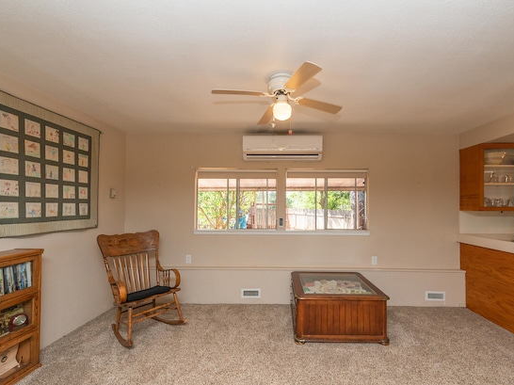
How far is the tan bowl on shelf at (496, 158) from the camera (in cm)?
308.4
